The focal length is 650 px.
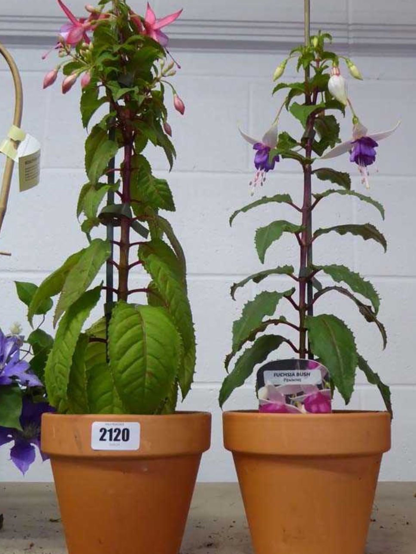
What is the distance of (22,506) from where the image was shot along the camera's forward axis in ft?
3.88

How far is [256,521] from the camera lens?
775 millimetres

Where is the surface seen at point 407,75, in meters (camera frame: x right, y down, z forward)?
(0.53, -0.54, 1.72)

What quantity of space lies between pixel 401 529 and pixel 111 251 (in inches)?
24.6

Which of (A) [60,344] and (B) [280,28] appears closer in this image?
(A) [60,344]

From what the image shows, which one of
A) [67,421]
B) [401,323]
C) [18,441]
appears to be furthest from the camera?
[401,323]

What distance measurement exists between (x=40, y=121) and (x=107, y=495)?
3.99 ft

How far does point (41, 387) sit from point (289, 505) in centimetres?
39

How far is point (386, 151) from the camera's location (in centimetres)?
168

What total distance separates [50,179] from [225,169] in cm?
45

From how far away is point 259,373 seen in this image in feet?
2.70

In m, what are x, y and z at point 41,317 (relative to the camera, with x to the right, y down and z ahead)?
(-0.46, 0.11, 1.79)

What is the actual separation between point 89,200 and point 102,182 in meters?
0.31

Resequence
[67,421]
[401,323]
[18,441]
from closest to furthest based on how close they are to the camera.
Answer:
1. [67,421]
2. [18,441]
3. [401,323]

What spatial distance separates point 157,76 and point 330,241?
91 centimetres

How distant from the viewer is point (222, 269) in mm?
1643

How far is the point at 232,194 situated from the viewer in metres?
1.67

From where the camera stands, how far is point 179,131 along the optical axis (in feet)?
5.54

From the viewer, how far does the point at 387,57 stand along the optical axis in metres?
1.73

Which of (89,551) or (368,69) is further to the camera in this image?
(368,69)

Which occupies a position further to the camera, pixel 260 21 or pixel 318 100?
pixel 260 21

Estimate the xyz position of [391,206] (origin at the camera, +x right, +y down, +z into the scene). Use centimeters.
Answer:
(47, -18, 165)

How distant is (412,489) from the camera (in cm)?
135
